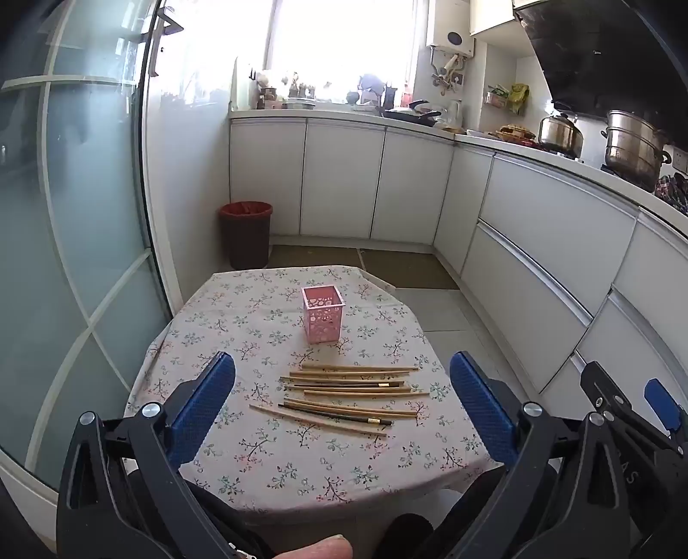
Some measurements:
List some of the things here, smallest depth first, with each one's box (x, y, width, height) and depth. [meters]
1. wooden chopstick: [249, 404, 138, 33], 0.407 m
2. pink plastic basket: [302, 285, 42, 59], 0.602 m
3. brown trash can: [218, 201, 55, 69], 1.129 m
4. brown floor mat: [267, 245, 93, 23], 1.434 m
5. brown floor mat: [361, 249, 97, 40], 1.443 m

